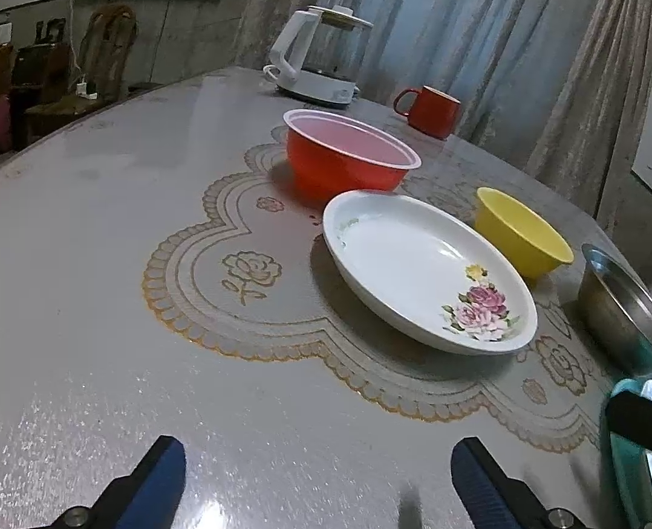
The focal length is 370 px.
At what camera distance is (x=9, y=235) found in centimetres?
17.0

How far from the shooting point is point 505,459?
0.15 meters

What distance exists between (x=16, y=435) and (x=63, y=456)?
0.077ft

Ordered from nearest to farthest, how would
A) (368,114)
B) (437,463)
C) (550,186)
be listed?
(437,463)
(368,114)
(550,186)

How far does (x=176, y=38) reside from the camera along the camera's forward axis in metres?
1.68

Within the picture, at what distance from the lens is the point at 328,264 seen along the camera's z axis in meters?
0.23

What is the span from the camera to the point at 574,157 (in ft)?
4.94

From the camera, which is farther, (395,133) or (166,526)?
(395,133)

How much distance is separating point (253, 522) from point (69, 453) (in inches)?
2.85

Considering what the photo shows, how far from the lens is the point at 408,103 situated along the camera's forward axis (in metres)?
1.72

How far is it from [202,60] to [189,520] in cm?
214.9

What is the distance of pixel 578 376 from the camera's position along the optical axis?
23.1 centimetres

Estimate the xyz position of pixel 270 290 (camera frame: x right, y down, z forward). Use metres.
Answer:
(-0.030, 0.014, 0.198)

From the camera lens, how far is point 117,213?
0.702 feet

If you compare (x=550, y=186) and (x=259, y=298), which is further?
(x=550, y=186)

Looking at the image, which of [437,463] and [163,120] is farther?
[163,120]

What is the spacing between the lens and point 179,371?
0.463ft

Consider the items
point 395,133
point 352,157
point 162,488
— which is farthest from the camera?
point 395,133

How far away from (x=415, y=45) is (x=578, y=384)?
69.82 inches

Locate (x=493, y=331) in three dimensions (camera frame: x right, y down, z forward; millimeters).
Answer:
(108, 40, 219)

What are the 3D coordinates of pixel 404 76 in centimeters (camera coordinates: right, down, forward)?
(38.1, -94.0, 163.5)

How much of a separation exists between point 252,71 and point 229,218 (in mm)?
639

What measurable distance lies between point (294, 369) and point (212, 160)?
220 millimetres
